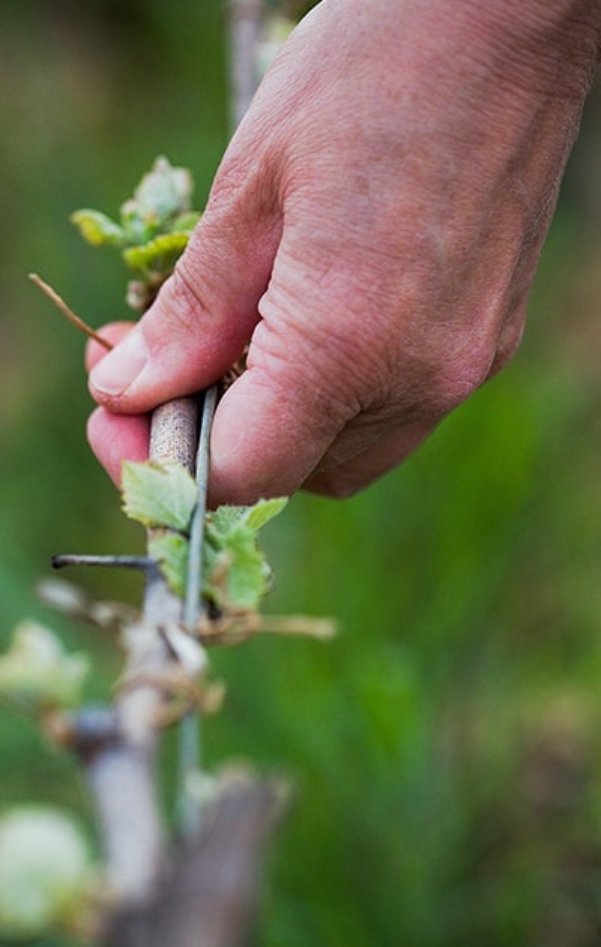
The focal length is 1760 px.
Q1. Depth to the green leaf located at 238,554, please.
A1. 0.408 m

